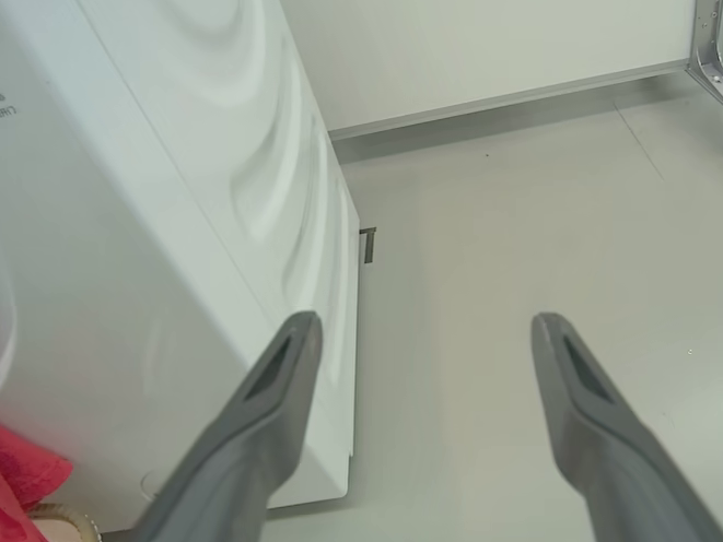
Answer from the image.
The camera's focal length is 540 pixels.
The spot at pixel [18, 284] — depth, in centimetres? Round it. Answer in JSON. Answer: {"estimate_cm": 29}
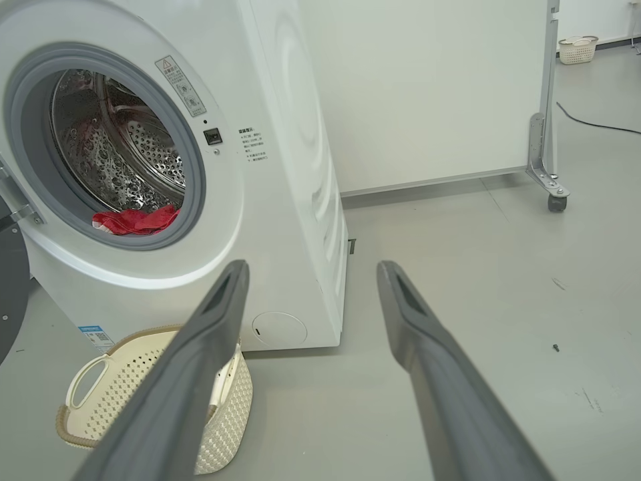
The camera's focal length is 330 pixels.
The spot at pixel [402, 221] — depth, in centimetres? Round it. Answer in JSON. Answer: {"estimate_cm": 102}
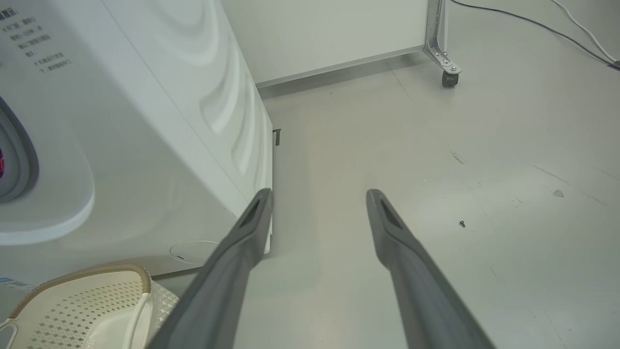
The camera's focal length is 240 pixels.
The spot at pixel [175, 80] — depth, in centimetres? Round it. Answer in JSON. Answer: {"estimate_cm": 26}
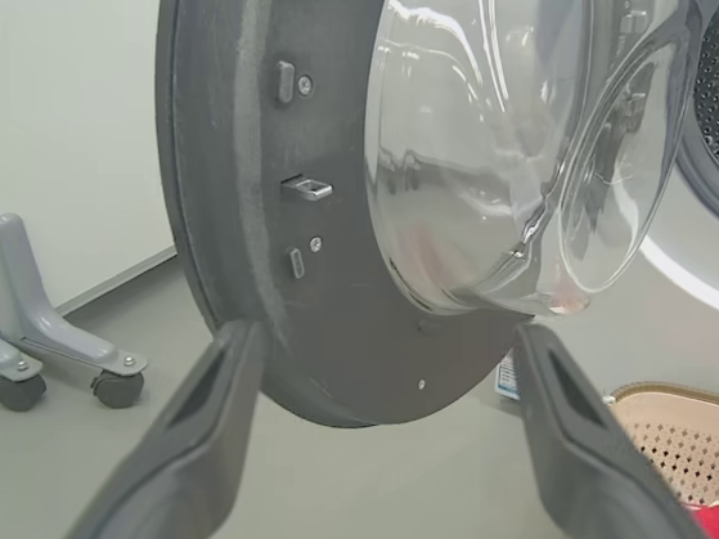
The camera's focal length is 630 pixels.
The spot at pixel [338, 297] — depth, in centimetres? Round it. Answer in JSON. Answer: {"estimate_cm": 31}
